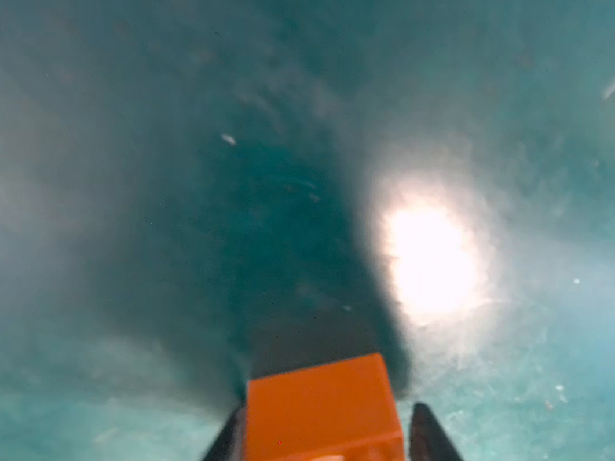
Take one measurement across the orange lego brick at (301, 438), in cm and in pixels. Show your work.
Real size: about 3.2 cm
Endpoints: (244, 444), (402, 430)
Size in the image = sqrt((402 - 244)^2 + (444 - 430)^2) = 159 px
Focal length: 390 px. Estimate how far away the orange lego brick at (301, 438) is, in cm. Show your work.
Depth = focal length * real size / size in the image = 390 * 3.2 / 159 = 7.8 cm
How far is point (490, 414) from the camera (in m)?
0.108
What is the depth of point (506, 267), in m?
0.084
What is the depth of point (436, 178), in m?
0.072
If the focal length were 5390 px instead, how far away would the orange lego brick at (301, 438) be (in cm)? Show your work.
Depth = focal length * real size / size in the image = 5390 * 3.2 / 159 = 108.5 cm
